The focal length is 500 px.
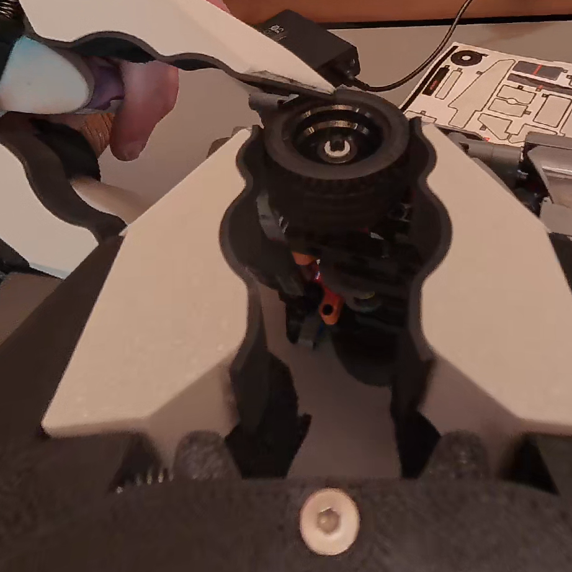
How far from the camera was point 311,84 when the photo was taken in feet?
0.448

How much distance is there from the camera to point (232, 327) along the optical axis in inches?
3.08

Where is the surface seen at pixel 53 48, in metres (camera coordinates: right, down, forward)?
(-0.075, -0.079, 0.157)

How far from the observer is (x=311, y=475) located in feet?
0.767

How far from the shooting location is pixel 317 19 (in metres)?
0.416

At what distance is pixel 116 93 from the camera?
0.201 meters

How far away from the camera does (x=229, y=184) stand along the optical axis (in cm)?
10.5

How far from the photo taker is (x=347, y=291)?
0.610ft

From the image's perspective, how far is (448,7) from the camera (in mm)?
365

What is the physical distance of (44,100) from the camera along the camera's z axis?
18.0cm

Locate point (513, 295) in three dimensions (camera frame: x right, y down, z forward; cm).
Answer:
(3.7, 0.1, 7.9)
